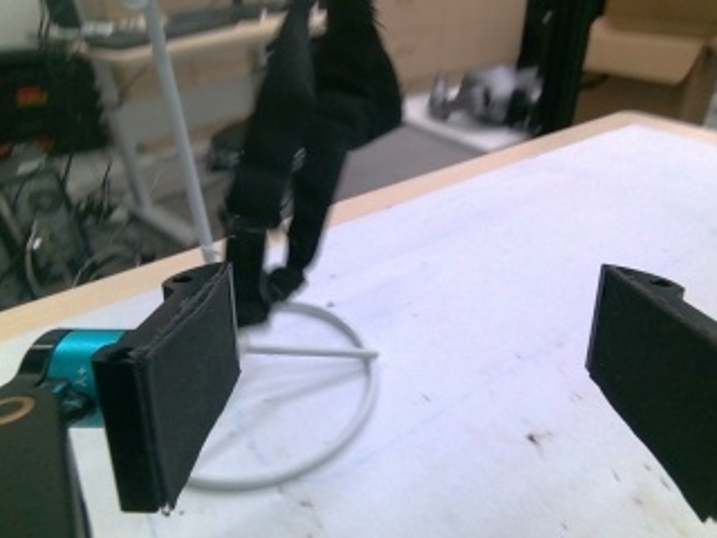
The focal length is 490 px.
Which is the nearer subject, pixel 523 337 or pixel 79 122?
pixel 523 337

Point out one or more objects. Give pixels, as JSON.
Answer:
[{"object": "strap", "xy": [310, 135]}]

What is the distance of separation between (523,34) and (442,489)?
3832 mm

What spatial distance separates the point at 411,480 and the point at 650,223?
1.069 ft

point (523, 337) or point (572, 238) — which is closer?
point (523, 337)

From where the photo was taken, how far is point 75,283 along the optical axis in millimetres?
1478

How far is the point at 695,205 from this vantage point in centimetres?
43.6

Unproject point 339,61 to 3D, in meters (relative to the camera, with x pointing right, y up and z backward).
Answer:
(-0.007, 0.080, -0.186)

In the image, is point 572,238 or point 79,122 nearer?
point 572,238

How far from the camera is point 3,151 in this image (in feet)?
4.958

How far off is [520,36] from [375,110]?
3771 millimetres

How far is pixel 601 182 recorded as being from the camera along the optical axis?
0.481 meters

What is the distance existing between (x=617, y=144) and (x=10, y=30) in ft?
9.249

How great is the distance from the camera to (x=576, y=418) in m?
0.251

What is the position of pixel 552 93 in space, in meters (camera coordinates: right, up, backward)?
(0.560, 0.508, -1.389)

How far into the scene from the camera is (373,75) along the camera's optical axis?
0.628ft

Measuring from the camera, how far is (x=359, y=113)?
195 mm

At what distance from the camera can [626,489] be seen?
217 millimetres
